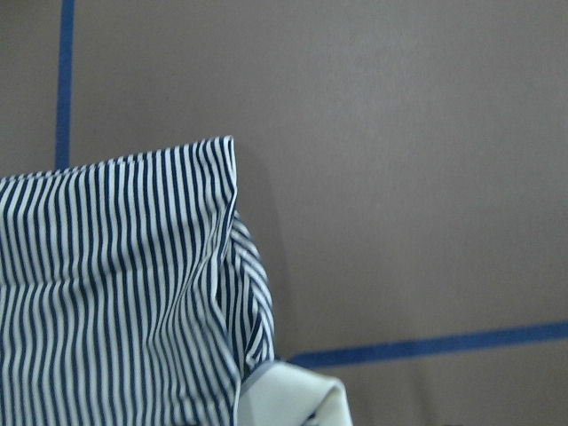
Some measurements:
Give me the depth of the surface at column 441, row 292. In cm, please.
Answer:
24.3 cm
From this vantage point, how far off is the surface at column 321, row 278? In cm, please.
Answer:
24.8 cm
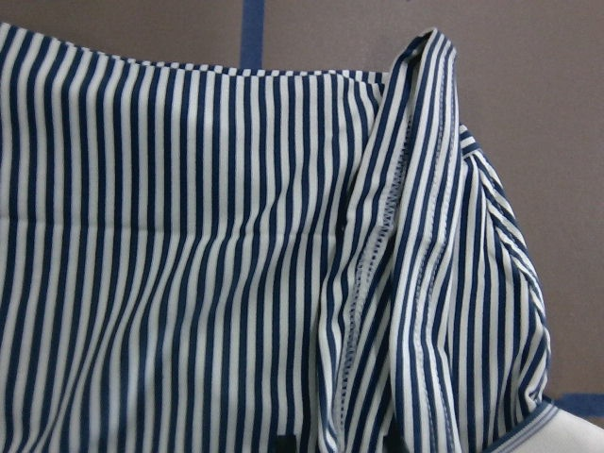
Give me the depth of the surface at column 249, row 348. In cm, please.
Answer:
16.6 cm
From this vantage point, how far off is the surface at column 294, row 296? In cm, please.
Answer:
17.2 cm
